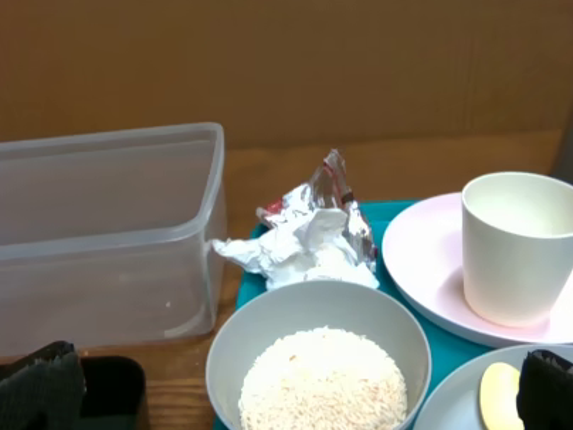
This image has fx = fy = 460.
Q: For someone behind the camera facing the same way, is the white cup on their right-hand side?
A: Yes
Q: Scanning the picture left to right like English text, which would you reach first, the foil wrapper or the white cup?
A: The foil wrapper
